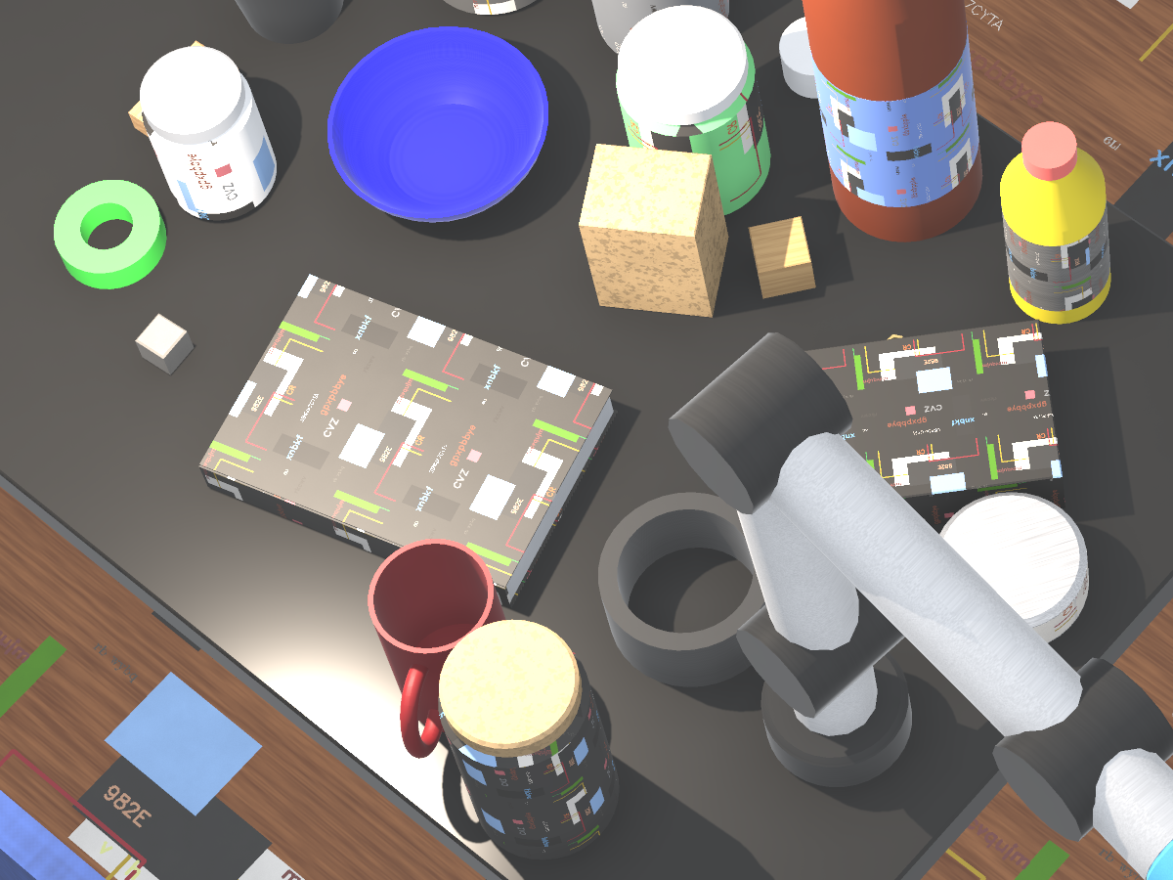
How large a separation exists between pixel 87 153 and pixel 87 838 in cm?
75.3

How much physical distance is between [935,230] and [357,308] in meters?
0.34

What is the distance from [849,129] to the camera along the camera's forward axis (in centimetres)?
258.4

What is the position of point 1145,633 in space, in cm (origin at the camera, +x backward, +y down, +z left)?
(-333.7, 14.0, -40.4)

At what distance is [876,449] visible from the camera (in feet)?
8.44

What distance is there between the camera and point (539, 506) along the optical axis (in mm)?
2600

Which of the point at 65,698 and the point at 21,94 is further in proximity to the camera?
the point at 65,698

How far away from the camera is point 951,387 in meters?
2.59

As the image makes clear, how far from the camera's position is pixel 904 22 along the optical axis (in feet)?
8.13

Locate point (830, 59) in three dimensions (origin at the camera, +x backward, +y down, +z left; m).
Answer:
(-2.528, -0.209, -0.134)

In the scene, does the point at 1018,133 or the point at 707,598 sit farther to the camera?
the point at 1018,133

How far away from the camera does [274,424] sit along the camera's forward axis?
8.685ft

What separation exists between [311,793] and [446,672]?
96.2 centimetres

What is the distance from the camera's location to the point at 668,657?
253.3 cm

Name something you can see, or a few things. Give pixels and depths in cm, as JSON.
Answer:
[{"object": "book", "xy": [408, 434], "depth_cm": 263.3}, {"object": "block", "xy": [164, 344], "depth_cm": 268.7}]

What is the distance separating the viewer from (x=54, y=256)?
2.75m

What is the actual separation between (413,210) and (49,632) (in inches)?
33.26
